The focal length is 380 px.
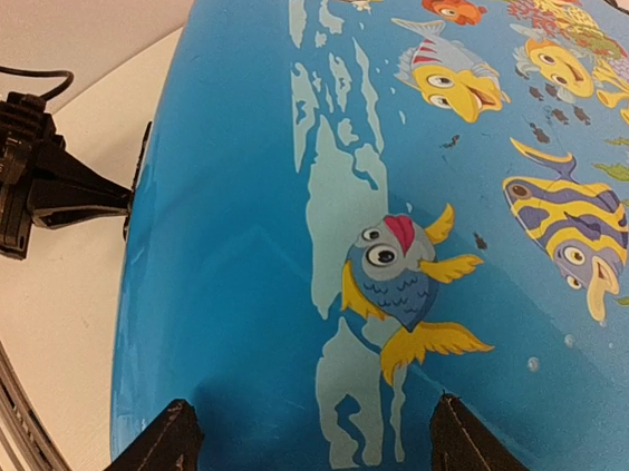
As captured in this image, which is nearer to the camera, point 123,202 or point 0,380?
point 123,202

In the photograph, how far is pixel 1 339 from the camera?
327mm

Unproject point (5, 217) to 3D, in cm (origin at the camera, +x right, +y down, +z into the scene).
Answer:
(-18.7, -1.0, 18.0)

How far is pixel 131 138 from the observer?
0.447 metres

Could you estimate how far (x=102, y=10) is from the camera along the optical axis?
438 mm

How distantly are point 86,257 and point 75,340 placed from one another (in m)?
0.093

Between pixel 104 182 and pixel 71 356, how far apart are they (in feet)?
0.704

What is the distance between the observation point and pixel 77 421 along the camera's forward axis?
0.295 meters

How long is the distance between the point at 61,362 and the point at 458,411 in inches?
15.30

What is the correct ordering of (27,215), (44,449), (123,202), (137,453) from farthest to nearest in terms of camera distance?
(44,449) > (123,202) > (27,215) > (137,453)

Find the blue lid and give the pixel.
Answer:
(257,236)

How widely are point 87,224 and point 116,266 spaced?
0.074 metres

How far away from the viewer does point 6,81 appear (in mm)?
385

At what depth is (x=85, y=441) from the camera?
11.32 inches

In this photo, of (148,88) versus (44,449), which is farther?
(148,88)

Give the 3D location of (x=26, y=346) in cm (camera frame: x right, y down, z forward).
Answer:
(-31.5, 12.4, 32.6)

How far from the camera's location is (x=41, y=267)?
14.45 inches

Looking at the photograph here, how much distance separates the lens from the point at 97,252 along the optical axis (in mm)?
376
